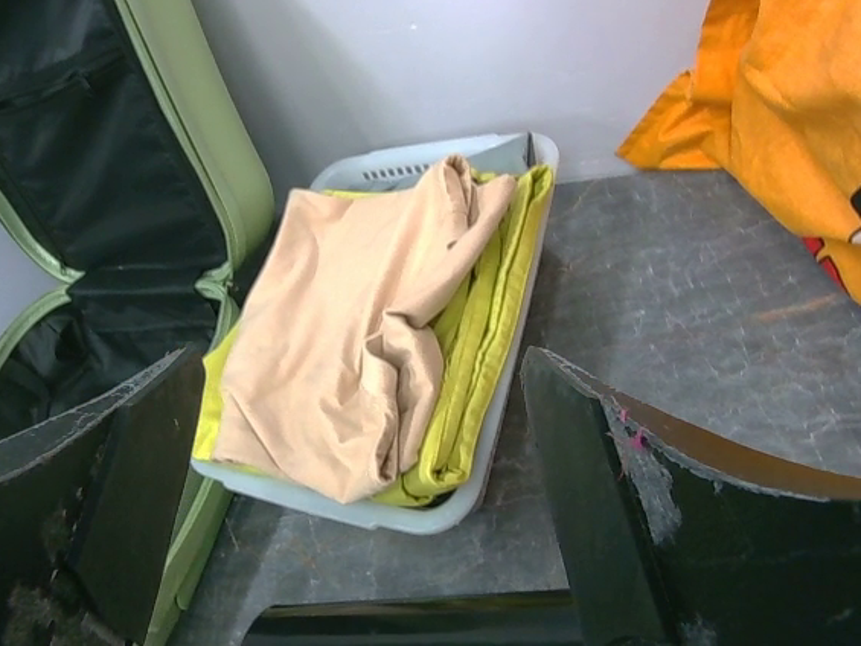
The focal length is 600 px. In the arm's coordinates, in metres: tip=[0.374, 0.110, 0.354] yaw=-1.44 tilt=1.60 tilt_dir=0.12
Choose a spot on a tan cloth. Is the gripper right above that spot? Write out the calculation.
Tan cloth: pixel (334, 367)
Going straight down, the gripper lands at: (614, 635)
Gap right in the picture ≈ -0.130 m
Gap up in the picture ≈ 0.160 m
Picture right, in the arm's axes = (cos(yaw), sin(yaw)) = (cos(-1.44), sin(-1.44)) = (0.130, -0.991)
Picture up, in the arm's axes = (-sin(yaw), cos(yaw)) = (0.991, 0.130)
Move = gap right × picture right + gap up × picture up = -0.130 × (0.130, -0.991) + 0.160 × (0.991, 0.130) = (0.142, 0.150) m
Target = tip + move = (0.374, 0.110) + (0.142, 0.150) = (0.516, 0.260) m
Distance to move = √(0.142² + 0.150²) = 0.207 m
Lined up (within 0.02 m)? 0.207 ≥ 0.02, so no
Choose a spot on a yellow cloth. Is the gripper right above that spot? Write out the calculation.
Yellow cloth: pixel (791, 111)
Going straight down, the gripper lands at: (614, 635)
Gap right in the picture ≈ 0.197 m
Gap up in the picture ≈ 0.230 m
Picture right, in the arm's axes = (cos(yaw), sin(yaw)) = (cos(-1.44), sin(-1.44)) = (0.130, -0.991)
Picture up, in the arm's axes = (-sin(yaw), cos(yaw)) = (0.991, 0.130)
Move = gap right × picture right + gap up × picture up = 0.197 × (0.130, -0.991) + 0.230 × (0.991, 0.130) = (0.254, -0.165) m
Target = tip + move = (0.374, 0.110) + (0.254, -0.165) = (0.628, -0.055) m
Distance to move = √(0.254² + (-0.165)²) = 0.303 m
Lined up (within 0.02 m)? 0.303 ≥ 0.02, so no
